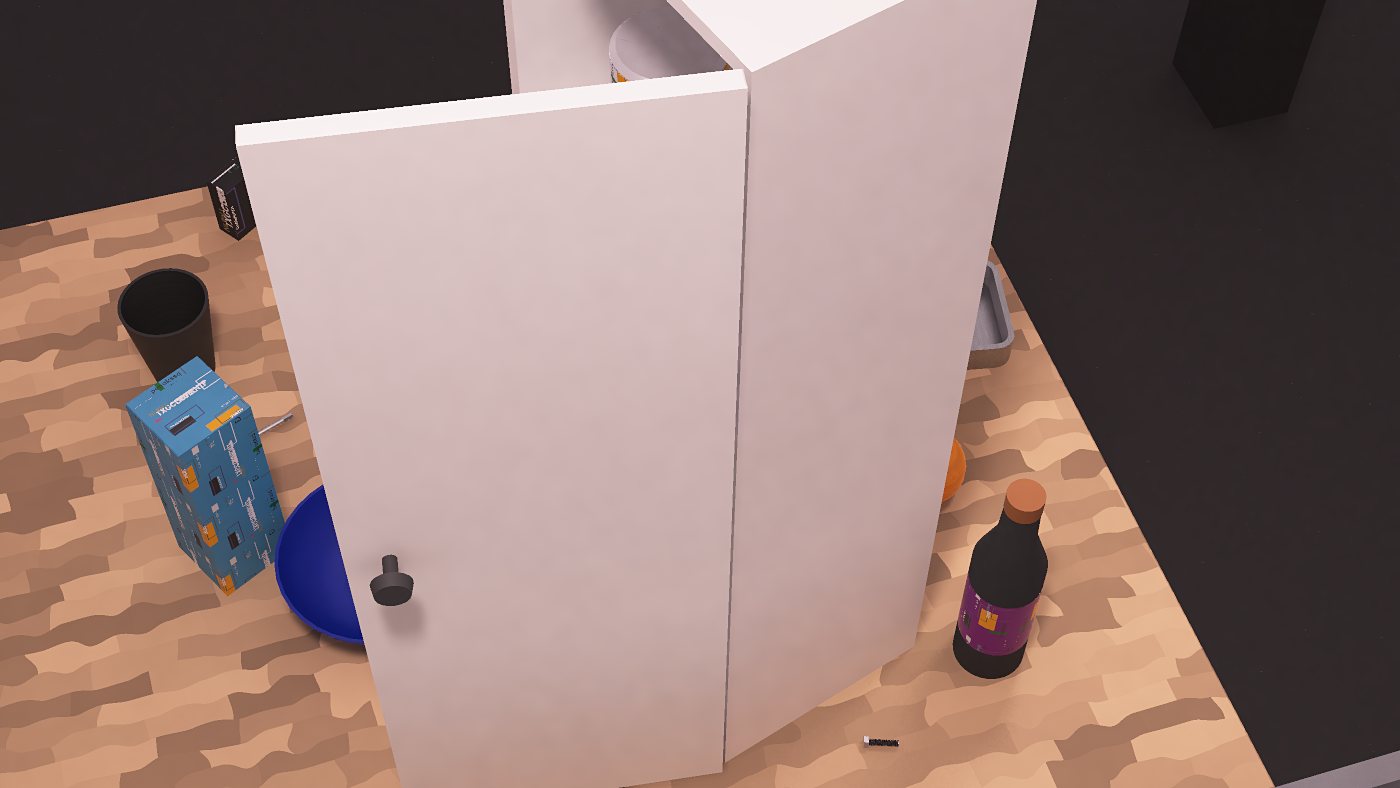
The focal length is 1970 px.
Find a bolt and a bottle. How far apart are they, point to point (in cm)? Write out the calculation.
Bolt: at (879, 742), depth ≈ 160.3 cm
Bottle: at (1003, 587), depth ≈ 153.4 cm
Gap across the image ≈ 16.1 cm
Depth gap = 160.3 - 153.4 = 6.9 cm
Distance = √(gap across the image² + depth gap²) = √(16.1² + 6.9²) = 17.5 cm
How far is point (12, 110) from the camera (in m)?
3.231
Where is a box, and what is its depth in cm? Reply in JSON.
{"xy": [210, 473], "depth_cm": 156.5}
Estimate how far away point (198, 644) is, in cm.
166.0
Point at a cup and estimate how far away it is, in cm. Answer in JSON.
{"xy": [167, 313], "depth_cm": 181.5}
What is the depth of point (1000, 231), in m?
3.088
